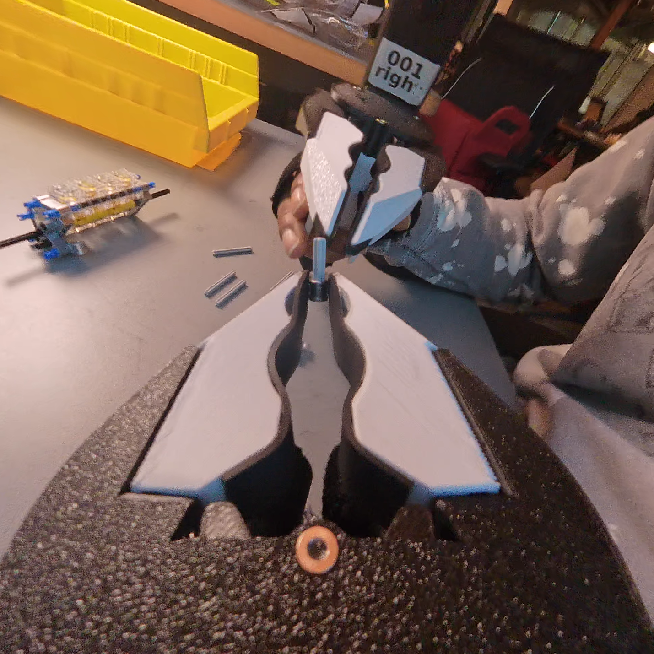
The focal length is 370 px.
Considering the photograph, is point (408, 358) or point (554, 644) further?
point (408, 358)

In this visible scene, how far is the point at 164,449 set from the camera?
71 millimetres

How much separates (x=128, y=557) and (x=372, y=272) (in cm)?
37.0

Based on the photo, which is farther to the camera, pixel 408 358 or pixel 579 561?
pixel 408 358

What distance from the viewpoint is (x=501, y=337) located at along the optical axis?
479 millimetres

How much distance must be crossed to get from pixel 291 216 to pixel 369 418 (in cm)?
16.2

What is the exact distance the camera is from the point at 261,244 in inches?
14.43

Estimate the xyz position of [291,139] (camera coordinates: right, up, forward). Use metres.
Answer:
(-0.062, 0.328, 0.634)

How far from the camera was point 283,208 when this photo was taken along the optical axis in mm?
224

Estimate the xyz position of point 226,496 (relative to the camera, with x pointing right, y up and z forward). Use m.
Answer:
(-0.017, -0.029, 0.065)

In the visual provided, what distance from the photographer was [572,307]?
0.465m

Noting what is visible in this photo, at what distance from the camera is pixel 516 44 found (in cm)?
120.3

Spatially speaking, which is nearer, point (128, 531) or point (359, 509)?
point (128, 531)

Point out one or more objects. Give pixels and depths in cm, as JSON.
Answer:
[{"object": "copper-coloured washer", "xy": [316, 550], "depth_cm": 5.4}]

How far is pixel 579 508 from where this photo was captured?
0.206 ft

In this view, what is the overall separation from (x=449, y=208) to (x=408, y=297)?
99 millimetres

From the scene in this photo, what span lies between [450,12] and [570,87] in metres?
1.256

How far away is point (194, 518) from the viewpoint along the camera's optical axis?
0.061 m
